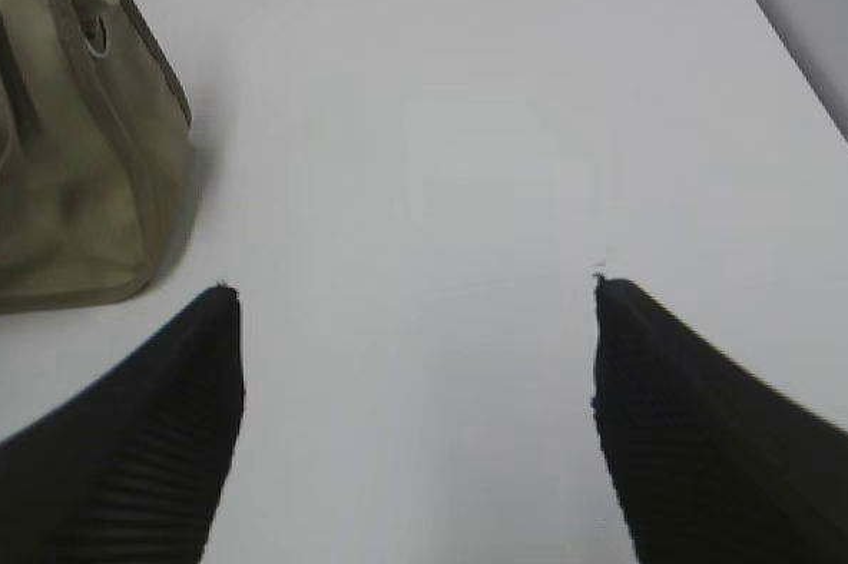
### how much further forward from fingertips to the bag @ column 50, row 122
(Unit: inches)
9.7 inches.

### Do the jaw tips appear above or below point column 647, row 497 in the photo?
Above.

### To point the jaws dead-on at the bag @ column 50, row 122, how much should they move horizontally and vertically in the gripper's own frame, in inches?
Left 7.2 inches, down 1.7 inches.

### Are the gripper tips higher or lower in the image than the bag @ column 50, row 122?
Lower.

